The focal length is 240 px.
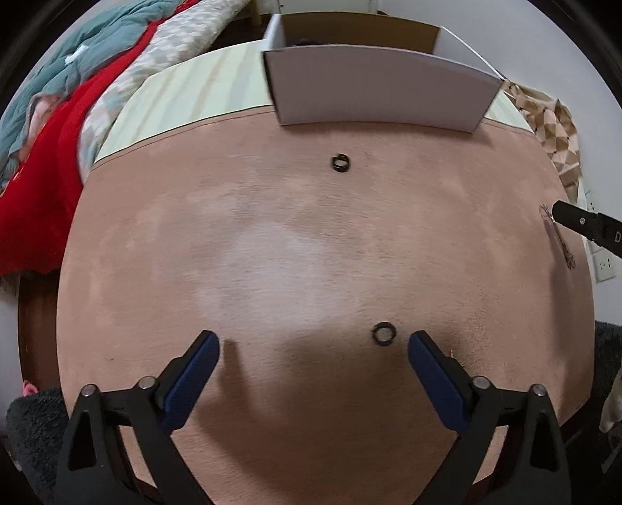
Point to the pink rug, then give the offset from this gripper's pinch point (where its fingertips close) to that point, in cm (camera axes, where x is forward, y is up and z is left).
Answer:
(271, 253), offset (0.9, 4.1, 2.4)

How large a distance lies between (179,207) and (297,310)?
4.54 inches

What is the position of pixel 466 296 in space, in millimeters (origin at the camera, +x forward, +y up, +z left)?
(126, -21, -96)

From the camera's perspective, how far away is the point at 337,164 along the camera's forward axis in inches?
6.08

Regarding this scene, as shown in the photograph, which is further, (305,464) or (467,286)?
(467,286)

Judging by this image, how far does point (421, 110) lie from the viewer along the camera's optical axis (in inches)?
5.81

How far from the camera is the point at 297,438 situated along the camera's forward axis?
108mm

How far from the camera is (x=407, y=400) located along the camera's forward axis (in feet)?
0.37

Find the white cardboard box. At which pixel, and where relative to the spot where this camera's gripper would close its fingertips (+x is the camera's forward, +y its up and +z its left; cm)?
(381, 89), offset (0.2, 16.0, -4.9)

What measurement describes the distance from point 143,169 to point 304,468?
267 mm

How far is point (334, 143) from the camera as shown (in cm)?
16.1

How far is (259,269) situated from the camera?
0.14 meters

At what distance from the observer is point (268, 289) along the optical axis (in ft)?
0.44

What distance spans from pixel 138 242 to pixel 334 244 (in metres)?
0.15

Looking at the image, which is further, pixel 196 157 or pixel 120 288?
pixel 196 157

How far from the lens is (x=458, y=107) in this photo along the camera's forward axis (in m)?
0.14

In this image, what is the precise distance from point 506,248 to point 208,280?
0.681ft

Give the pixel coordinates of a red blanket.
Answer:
(35, 186)

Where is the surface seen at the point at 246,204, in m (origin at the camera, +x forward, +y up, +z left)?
(0.150, 0.039, 0.044)

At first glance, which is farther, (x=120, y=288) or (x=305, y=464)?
(x=120, y=288)
